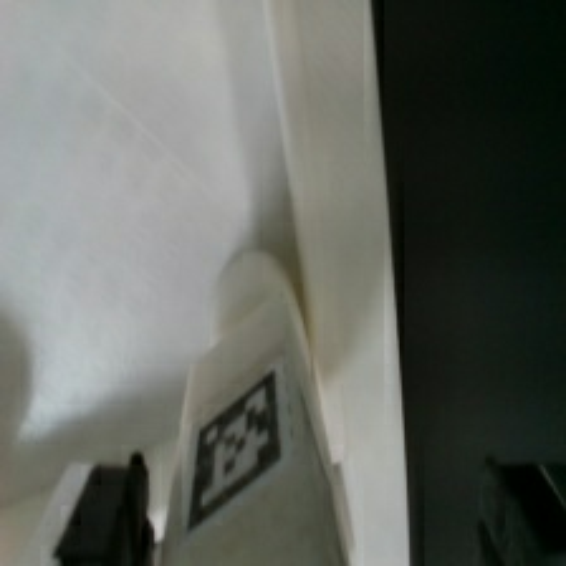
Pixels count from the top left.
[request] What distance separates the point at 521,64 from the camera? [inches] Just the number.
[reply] 5.8
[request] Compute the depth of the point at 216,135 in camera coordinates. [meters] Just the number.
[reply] 0.135
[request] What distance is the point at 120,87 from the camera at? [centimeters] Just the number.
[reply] 12.9
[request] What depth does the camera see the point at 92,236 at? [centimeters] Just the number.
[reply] 13.6
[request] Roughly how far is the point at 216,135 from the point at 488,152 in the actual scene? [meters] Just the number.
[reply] 0.101
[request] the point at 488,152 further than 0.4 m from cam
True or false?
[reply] False.
